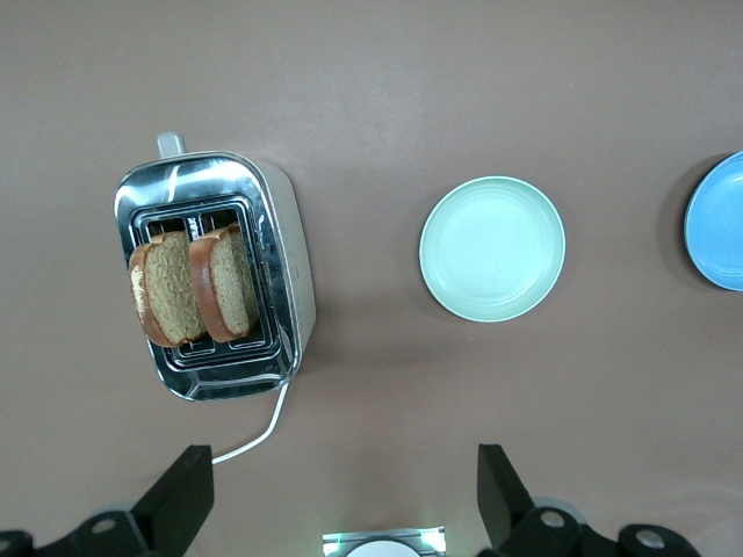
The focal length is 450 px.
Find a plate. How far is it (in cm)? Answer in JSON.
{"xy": [493, 234], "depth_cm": 61.9}
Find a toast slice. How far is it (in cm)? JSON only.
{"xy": [171, 322], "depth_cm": 42.0}
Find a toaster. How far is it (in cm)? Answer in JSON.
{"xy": [197, 194], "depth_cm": 42.3}
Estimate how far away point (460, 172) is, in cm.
60.5
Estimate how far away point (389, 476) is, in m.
0.699
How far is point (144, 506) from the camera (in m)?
0.115
